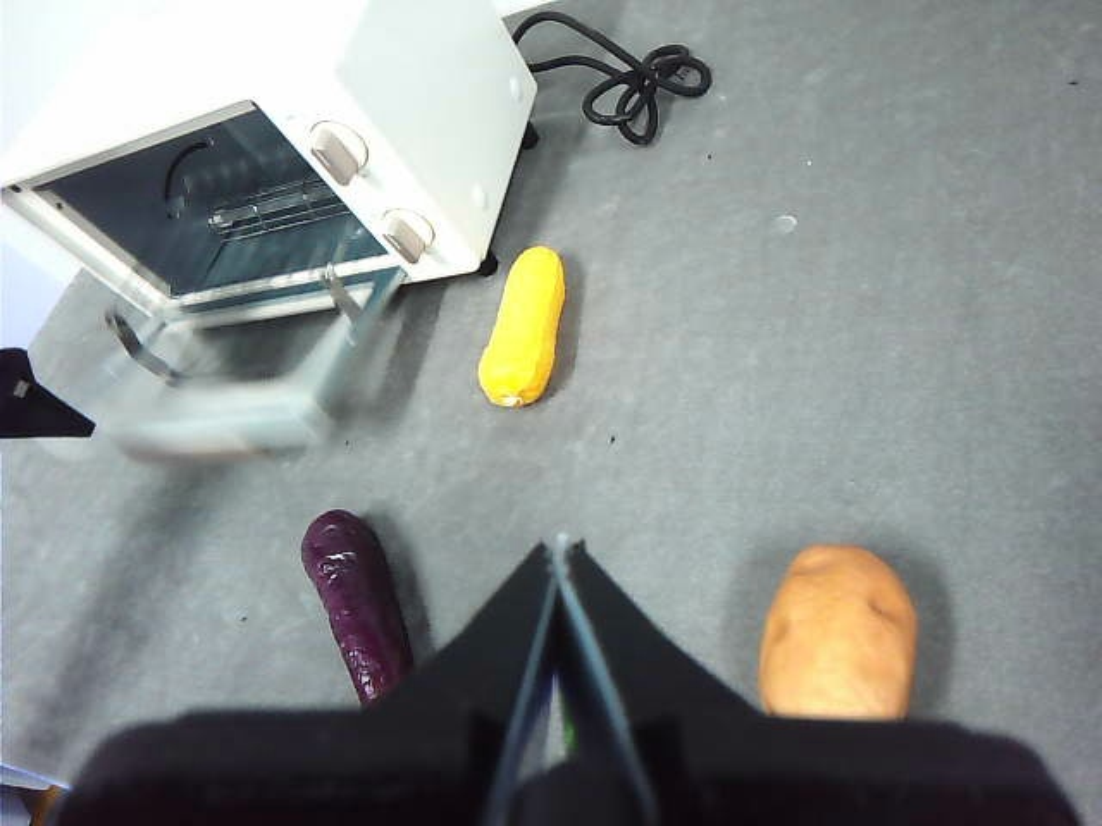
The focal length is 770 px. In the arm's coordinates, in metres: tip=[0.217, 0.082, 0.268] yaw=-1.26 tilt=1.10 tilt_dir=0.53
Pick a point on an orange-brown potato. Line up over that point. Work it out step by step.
Orange-brown potato: at (839, 637)
Spot straight below the gripper: below the image
Error right in the image ≈ 0.032 m
Error up in the image ≈ 0.057 m
Image right, in the arm's axes = (cos(yaw), sin(yaw)) = (cos(-1.26), sin(-1.26)) = (0.306, -0.952)
Image up, in the arm's axes = (-sin(yaw), cos(yaw)) = (0.952, 0.306)
Move = error right × image right + error up × image up = 0.032 × (0.306, -0.952) + 0.057 × (0.952, 0.306) = (0.064, -0.013) m
New position = tip + move = (0.217, 0.082) + (0.064, -0.013) = (0.281, 0.069) m
Length of the move = √(0.064² + (-0.013)²) = 0.065 m
Lined up before moving (within 0.02 m)? 0.065 ≥ 0.02, so no
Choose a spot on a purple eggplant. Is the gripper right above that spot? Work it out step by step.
Purple eggplant: at (346, 567)
Spot straight below the gripper: below the image
Error right in the image ≈ -0.233 m
Error up in the image ≈ 0.152 m
Image right, in the arm's axes = (cos(yaw), sin(yaw)) = (cos(-1.26), sin(-1.26)) = (0.306, -0.952)
Image up, in the arm's axes = (-sin(yaw), cos(yaw)) = (0.952, 0.306)
Move = error right × image right + error up × image up = -0.233 × (0.306, -0.952) + 0.152 × (0.952, 0.306) = (0.073, 0.268) m
New position = tip + move = (0.217, 0.082) + (0.073, 0.268) = (0.290, 0.350) m
Length of the move = √(0.073² + 0.268²) = 0.278 m
Lined up (within 0.02 m)? 0.278 ≥ 0.02, so no
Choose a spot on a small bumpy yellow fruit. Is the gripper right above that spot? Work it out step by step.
Small bumpy yellow fruit: at (519, 357)
Spot straight below the gripper: below the image
Error right in the image ≈ -0.120 m
Error up in the image ≈ 0.271 m
Image right, in the arm's axes = (cos(yaw), sin(yaw)) = (cos(-1.26), sin(-1.26)) = (0.306, -0.952)
Image up, in the arm's axes = (-sin(yaw), cos(yaw)) = (0.952, 0.306)
Move = error right × image right + error up × image up = -0.120 × (0.306, -0.952) + 0.271 × (0.952, 0.306) = (0.221, 0.197) m
New position = tip + move = (0.217, 0.082) + (0.221, 0.197) = (0.438, 0.279) m
Length of the move = √(0.221² + 0.197²) = 0.296 m
Lined up (within 0.02 m)? 0.296 ≥ 0.02, so no
